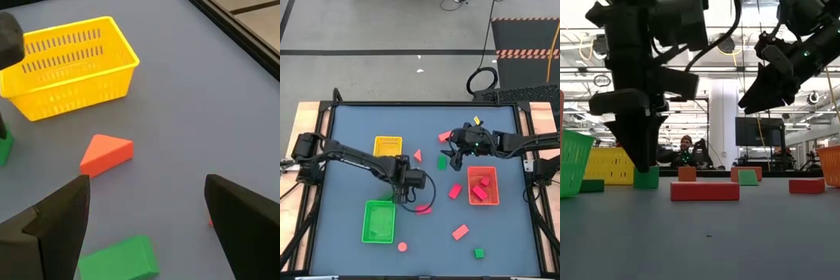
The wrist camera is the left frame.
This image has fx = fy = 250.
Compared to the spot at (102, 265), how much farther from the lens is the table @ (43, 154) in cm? 7.1
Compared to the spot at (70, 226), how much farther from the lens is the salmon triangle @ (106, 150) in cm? 16.7
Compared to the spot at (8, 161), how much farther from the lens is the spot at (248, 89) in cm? 7.6
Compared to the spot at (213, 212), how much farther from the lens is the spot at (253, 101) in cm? 22.9
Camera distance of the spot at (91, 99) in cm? 30.3
